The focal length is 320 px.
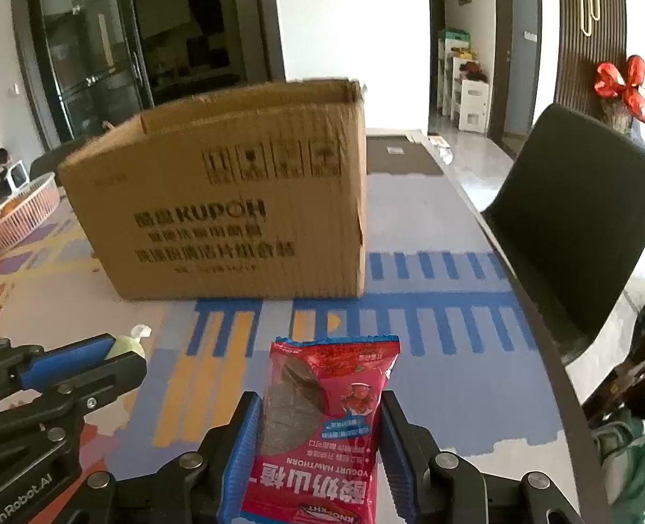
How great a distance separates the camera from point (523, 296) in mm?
243

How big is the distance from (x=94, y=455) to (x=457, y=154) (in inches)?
115.45

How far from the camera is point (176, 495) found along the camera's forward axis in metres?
0.05

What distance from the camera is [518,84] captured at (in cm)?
246.5

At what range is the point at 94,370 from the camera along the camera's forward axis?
104mm

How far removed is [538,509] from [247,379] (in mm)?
193

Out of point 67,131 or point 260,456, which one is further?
point 67,131

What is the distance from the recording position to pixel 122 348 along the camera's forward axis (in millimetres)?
132

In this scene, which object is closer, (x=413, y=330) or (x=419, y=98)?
(x=413, y=330)

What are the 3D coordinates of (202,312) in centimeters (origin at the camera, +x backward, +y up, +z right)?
(-25.8, -4.1, -10.1)

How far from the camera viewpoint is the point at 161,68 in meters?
2.93

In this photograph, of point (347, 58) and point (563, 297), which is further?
point (347, 58)

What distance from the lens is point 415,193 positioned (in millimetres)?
395

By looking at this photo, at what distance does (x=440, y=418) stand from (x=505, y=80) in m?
3.62

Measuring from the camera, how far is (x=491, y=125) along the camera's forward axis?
292.2 cm

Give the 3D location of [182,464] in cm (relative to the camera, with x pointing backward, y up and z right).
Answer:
(-6.5, -5.0, -3.6)

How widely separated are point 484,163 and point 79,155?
2.80 m
